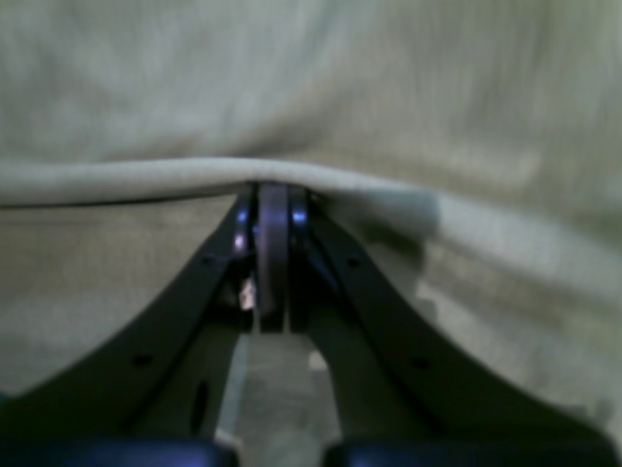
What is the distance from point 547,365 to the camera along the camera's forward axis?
0.378 ft

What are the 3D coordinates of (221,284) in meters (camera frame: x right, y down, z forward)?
(-0.020, 0.011, 0.076)

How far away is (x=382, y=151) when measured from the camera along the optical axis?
11.1 centimetres

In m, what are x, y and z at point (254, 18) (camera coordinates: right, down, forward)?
(-0.019, -0.070, 0.115)

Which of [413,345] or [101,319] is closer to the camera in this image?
[413,345]

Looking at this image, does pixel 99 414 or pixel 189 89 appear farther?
pixel 189 89

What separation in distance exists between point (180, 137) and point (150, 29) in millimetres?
40

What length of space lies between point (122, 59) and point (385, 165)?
94mm

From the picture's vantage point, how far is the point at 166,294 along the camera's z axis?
0.232ft

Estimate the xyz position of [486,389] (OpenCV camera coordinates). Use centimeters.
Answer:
(2.6, 2.3, 5.4)

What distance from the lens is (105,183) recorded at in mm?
114

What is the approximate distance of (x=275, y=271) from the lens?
3.64 inches

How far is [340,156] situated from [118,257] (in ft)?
0.28

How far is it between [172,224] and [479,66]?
11.0cm

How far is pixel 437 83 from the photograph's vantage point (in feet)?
0.37

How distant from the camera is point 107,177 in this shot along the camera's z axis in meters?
0.11

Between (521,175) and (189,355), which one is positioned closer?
(189,355)

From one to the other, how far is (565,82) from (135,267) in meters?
0.15

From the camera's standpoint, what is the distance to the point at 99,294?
0.403 ft

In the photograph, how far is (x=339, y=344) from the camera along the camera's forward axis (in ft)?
0.26

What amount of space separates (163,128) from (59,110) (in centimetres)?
3.9
